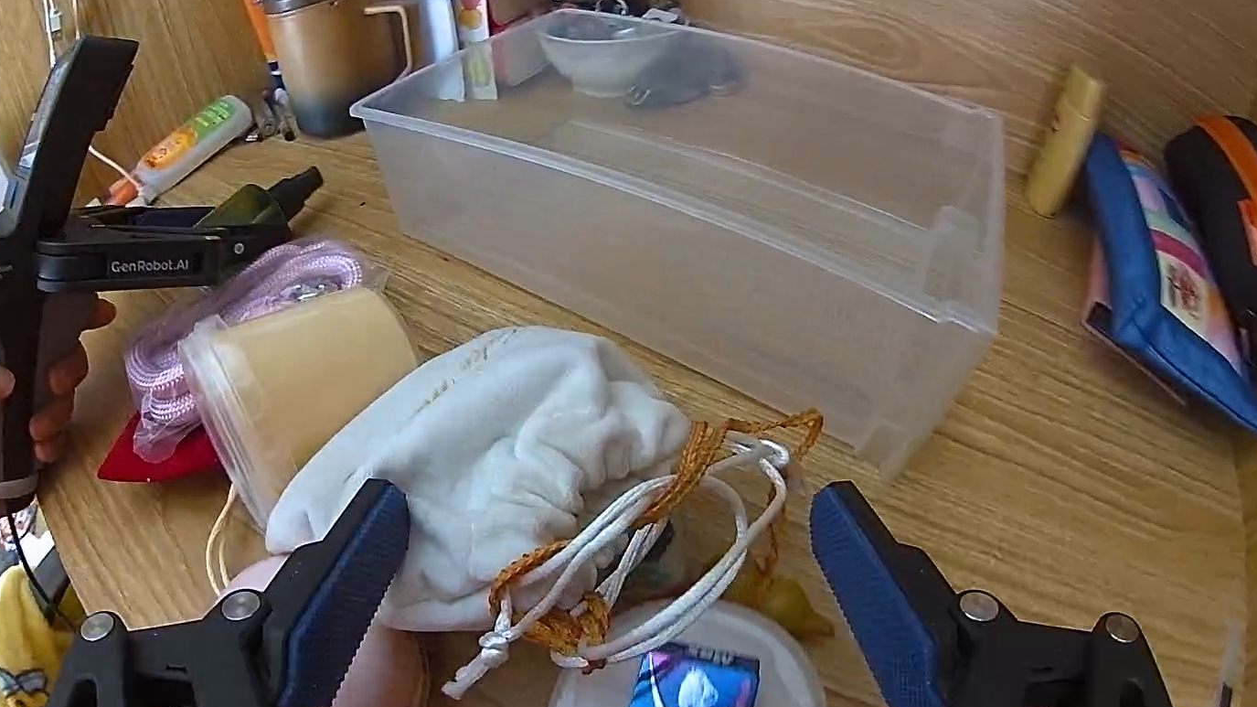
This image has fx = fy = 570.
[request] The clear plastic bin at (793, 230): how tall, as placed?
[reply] 7.5 centimetres
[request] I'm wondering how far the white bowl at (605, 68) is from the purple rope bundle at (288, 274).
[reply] 22.7 centimetres
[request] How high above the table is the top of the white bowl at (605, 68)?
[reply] 6.8 centimetres
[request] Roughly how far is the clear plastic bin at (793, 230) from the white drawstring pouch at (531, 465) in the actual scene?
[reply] 20.4 centimetres
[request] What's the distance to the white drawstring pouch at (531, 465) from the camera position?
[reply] 11.2 centimetres
